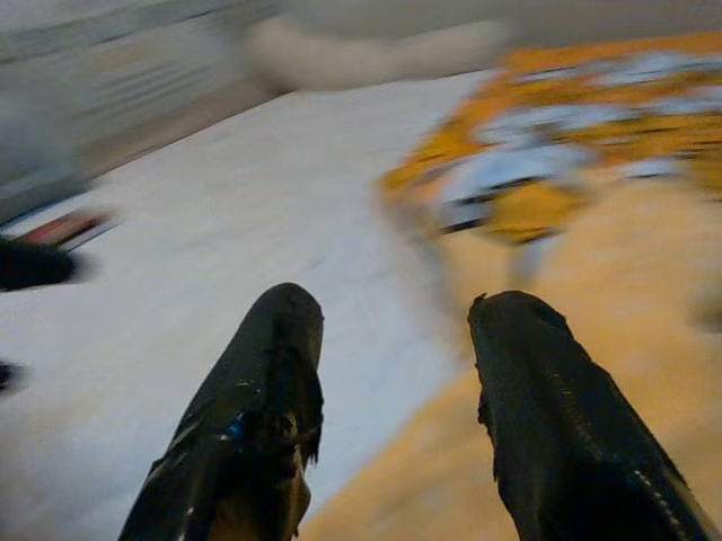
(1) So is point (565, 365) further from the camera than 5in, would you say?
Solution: No.
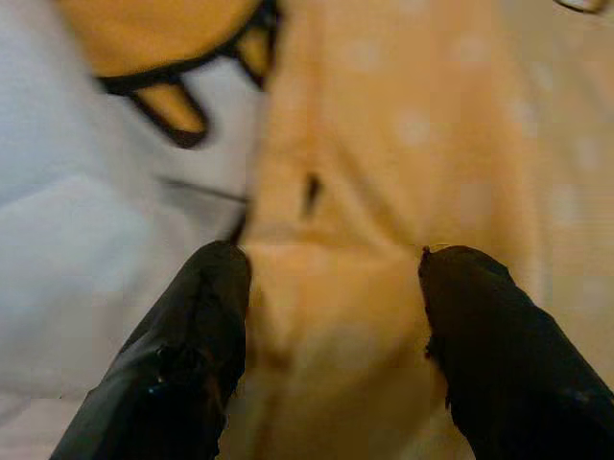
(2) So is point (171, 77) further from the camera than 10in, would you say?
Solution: No.
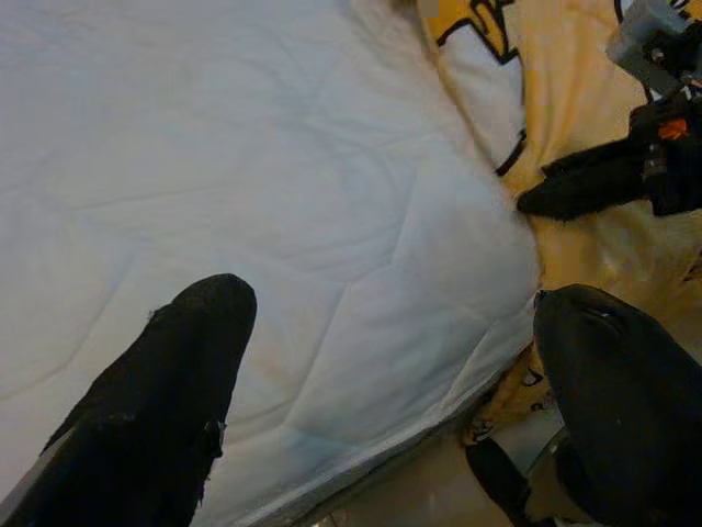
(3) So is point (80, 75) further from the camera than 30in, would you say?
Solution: No.
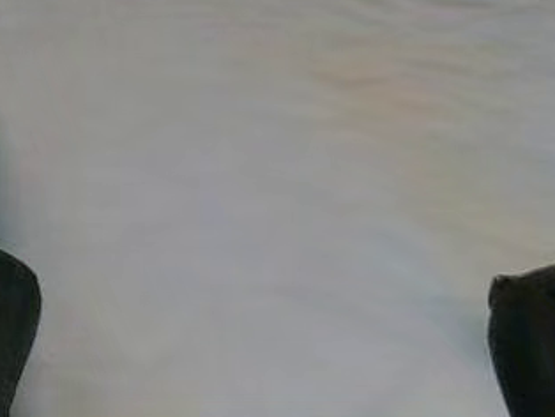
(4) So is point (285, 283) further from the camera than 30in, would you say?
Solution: No.
